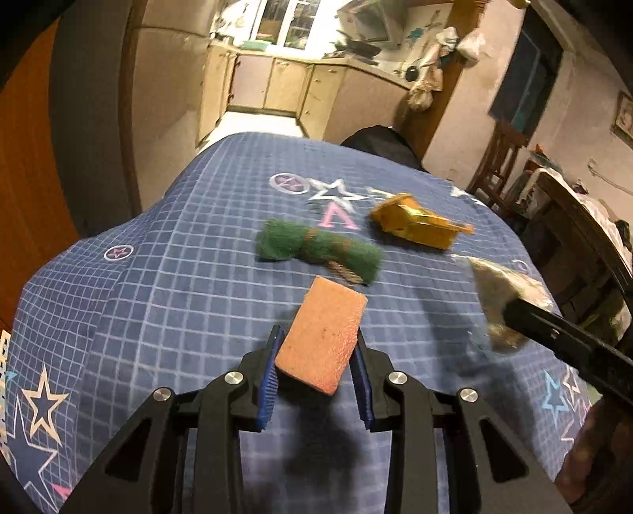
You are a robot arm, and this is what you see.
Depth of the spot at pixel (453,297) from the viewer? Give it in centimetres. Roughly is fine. Approximately 20 cm.
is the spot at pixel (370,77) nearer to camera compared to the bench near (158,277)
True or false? False
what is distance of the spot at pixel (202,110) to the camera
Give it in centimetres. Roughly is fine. Roughly 120 cm from the viewpoint.
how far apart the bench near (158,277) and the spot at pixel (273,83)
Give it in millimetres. Roughly 2984 mm in a straight line.
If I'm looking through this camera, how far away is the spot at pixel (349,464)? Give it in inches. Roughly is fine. Maybe 4 in.
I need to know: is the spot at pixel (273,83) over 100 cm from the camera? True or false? True
